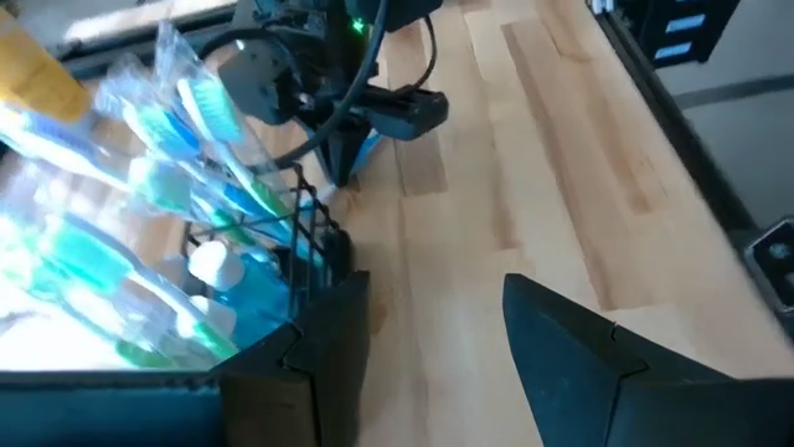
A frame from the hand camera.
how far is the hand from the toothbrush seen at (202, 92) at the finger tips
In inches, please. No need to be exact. 5in in a straight line.
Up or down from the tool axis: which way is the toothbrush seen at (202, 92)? Shift up.
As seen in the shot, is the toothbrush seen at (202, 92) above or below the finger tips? The toothbrush seen at (202, 92) appears above the finger tips in the shot.
